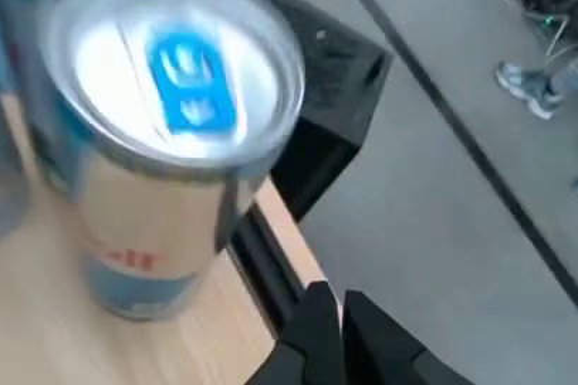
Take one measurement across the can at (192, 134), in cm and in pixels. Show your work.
True size ≈ 4.7 cm
Opposite edges: (76, 157), (297, 114)
Apparent size = √((297 - 76)² + (157 - 114)²) = 225 px
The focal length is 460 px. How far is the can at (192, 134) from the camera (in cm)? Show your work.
Depth = focal length · true size / apparent size = 460 · 4.7 / 225 = 9.6 cm
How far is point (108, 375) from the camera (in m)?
0.184
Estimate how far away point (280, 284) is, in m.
0.252
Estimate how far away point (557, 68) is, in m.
2.017
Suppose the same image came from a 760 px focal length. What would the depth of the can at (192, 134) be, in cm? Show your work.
Depth = focal length · true size / apparent size = 760 · 4.7 / 225 = 15.9 cm
